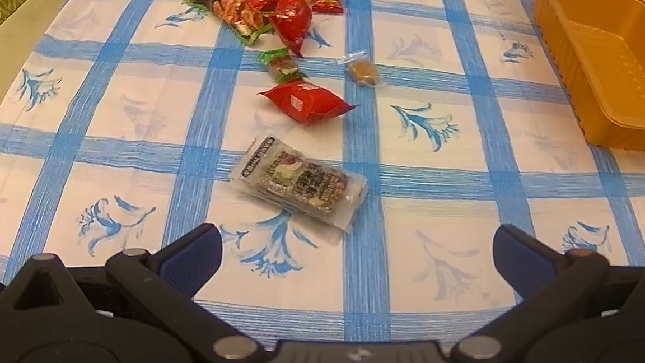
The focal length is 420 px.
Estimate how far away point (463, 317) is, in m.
0.247
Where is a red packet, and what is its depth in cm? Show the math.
Location: (302, 102)
Endpoints: (296, 120), (315, 85)
Apparent size = sqrt((315 - 296)^2 + (120 - 85)^2) = 40 px
Physical size ≈ 3.0 cm
Distance = focal length * physical size / apparent size = 420 * 3.0 / 40 = 31.5 cm
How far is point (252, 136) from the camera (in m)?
0.316
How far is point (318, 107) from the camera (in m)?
0.308
